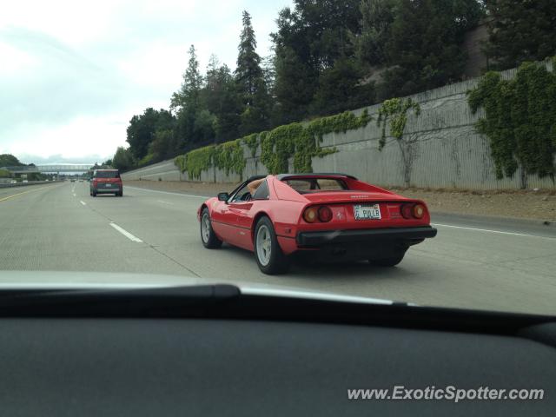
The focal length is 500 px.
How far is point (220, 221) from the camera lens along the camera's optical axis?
8016 mm

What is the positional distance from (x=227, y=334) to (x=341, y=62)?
43378 millimetres

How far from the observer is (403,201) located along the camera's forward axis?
610cm

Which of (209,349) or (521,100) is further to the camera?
(521,100)

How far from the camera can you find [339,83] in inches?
1645

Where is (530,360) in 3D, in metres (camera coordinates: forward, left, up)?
(1.77, -0.89, -0.54)

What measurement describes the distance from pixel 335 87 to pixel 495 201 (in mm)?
27550

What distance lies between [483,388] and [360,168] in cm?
2482

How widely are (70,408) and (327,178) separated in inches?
250

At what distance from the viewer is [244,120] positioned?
188 ft

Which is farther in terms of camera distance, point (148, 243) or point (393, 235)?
point (148, 243)

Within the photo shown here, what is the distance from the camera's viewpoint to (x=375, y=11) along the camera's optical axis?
158ft

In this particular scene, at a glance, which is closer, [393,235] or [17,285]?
[17,285]

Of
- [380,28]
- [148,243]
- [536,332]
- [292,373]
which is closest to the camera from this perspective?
[292,373]

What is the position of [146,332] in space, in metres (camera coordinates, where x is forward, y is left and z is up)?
(1.60, 0.42, -0.40)

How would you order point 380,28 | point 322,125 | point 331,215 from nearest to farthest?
point 331,215
point 322,125
point 380,28

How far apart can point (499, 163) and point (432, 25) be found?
22.5 metres

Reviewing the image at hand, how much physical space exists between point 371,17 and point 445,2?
7218 millimetres

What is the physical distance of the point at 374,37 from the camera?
47031mm

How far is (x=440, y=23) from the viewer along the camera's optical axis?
37.5 metres

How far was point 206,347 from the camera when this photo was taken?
1.55 m

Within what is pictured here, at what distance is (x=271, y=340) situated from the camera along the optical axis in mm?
1632

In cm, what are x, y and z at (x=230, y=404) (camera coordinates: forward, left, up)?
(142, 13, -55)
